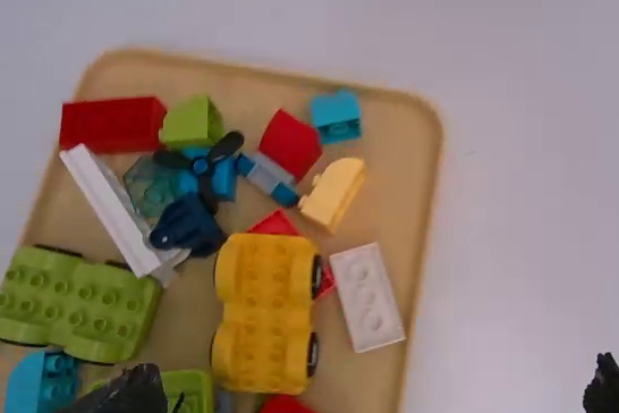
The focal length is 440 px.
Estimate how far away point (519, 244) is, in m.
0.305
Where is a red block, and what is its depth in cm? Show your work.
Location: (113, 126)
Opposite edges: (61, 129), (161, 123)
Size in pixels = sqrt((161 - 61)^2 + (129 - 123)^2) = 100 px
Physical size: about 6.6 cm
Distance = focal length * physical size / size in pixels = 440 * 6.6 / 100 = 29.0 cm
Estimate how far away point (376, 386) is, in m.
0.284
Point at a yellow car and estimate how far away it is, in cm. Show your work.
Location: (264, 351)
Opposite edges: (262, 391), (269, 235)
Size in pixels = sqrt((269 - 262)^2 + (391 - 235)^2) = 156 px
Physical size: about 9.3 cm
Distance = focal length * physical size / size in pixels = 440 * 9.3 / 156 = 26.2 cm
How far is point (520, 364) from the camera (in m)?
0.288
